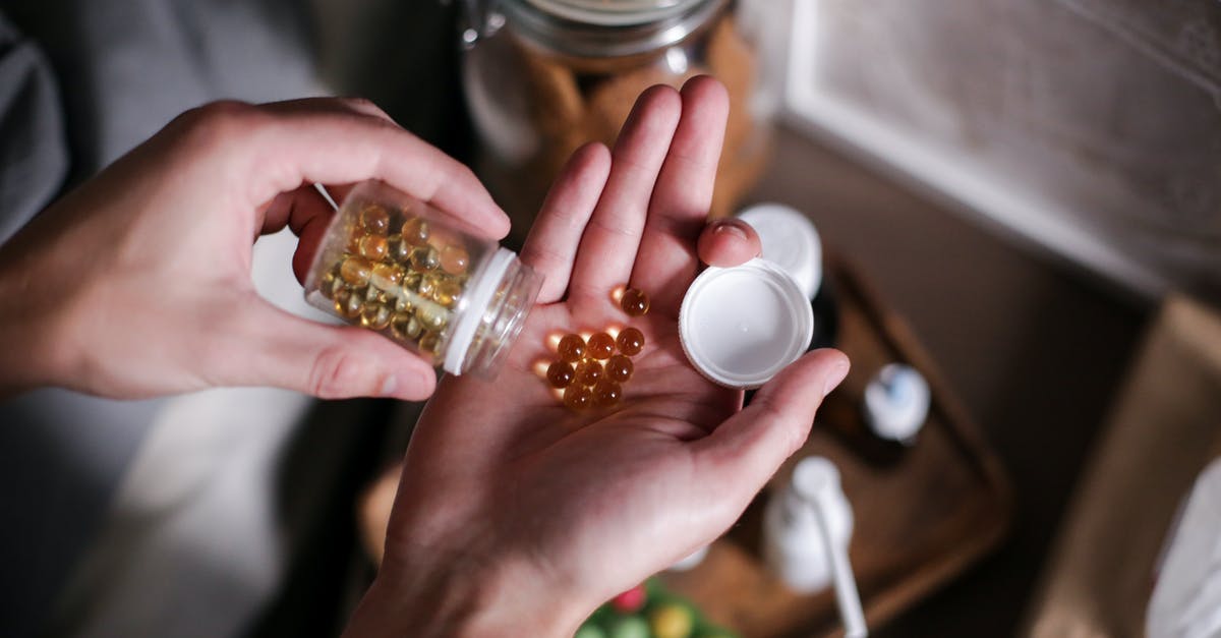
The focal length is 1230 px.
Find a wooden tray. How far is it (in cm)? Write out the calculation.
Location: (884, 498)
Opposite edges: (763, 637), (942, 381)
Apparent size = √((942 - 763)² + (637 - 381)²) = 312 px
Real size ≈ 13.7 cm
Distance from the camera = focal length · real size / apparent size = 1230 · 13.7 / 312 = 54.0 cm
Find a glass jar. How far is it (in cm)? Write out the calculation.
Location: (420, 281)
Opposite edges: (328, 232), (520, 330)
Apparent size = √((520 - 328)² + (330 - 232)²) = 216 px
Real size ≈ 6.8 cm
Distance from the camera = focal length · real size / apparent size = 1230 · 6.8 / 216 = 38.7 cm
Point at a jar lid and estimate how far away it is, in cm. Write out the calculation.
Location: (745, 323)
Opposite edges: (680, 340), (808, 305)
Apparent size = √((808 - 680)² + (340 - 305)²) = 133 px
Real size ≈ 4.5 cm
Distance from the camera = focal length · real size / apparent size = 1230 · 4.5 / 133 = 41.6 cm
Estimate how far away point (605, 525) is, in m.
0.368
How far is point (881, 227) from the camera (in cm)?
64.6
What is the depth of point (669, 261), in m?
0.424
